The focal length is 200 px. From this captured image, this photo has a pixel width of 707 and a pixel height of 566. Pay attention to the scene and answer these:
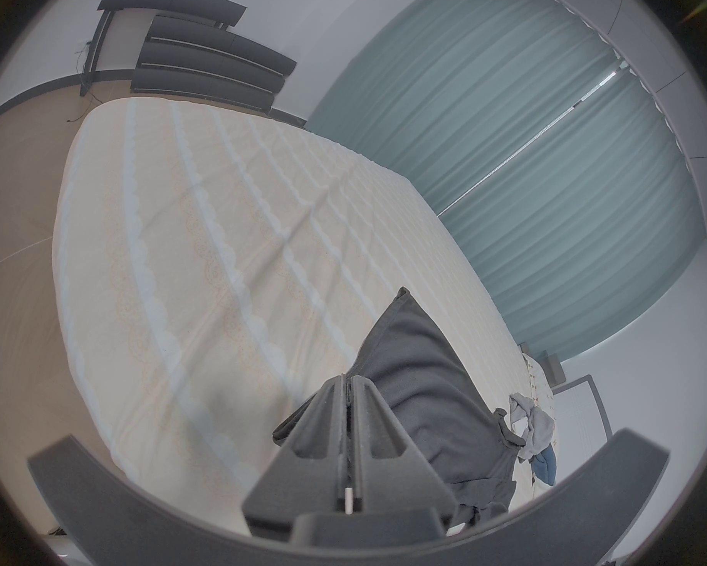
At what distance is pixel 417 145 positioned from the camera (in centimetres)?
132.3

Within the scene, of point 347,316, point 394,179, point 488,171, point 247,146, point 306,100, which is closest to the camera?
point 347,316

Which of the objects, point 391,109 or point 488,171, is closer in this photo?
point 488,171

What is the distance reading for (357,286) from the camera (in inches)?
11.08

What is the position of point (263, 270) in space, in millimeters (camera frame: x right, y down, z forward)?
(-91, -13, 191)

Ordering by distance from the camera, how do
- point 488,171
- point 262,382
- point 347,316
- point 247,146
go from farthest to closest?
point 488,171
point 247,146
point 347,316
point 262,382

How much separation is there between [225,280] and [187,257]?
0.133ft

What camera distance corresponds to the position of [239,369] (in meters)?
0.133

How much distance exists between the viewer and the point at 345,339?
0.724 ft

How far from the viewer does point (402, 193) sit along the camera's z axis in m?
0.834

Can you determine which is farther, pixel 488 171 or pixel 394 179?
pixel 488 171

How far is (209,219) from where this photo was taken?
17.1 cm

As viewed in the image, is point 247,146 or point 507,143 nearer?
point 247,146

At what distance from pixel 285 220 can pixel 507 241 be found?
1.576 meters

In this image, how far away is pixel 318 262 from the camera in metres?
0.251

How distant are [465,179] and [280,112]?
1.815 metres

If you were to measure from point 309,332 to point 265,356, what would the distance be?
0.170 feet

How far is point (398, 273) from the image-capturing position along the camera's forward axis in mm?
385

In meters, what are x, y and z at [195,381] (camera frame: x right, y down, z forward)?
(-0.110, 0.070, 0.108)

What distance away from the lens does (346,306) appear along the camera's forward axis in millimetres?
247

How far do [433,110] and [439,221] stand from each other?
93.4cm

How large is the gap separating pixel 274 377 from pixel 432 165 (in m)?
1.664

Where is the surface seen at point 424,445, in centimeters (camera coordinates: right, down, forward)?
(8.8, 20.1, 19.8)
